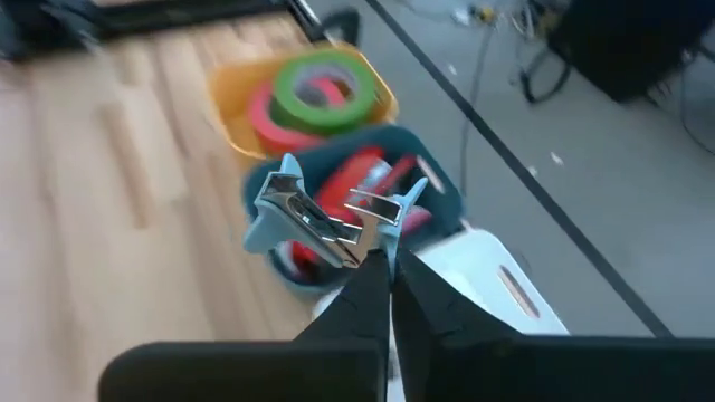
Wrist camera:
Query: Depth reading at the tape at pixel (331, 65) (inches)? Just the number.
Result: 17.9
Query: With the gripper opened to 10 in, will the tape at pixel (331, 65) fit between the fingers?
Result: Yes.
